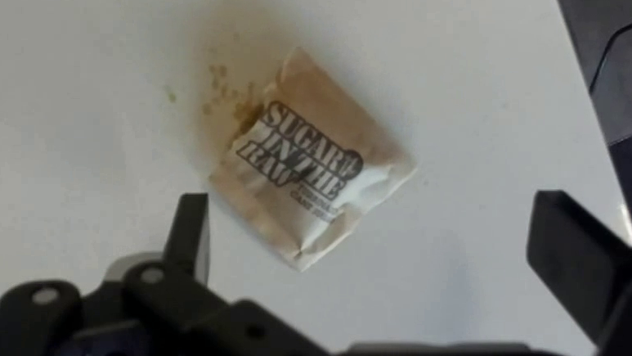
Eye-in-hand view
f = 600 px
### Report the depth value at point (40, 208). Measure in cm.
17.7

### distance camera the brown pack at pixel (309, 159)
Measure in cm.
17.2

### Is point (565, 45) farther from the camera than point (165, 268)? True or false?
true

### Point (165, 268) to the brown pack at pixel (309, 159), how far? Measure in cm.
6.6

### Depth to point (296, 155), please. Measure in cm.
17.1

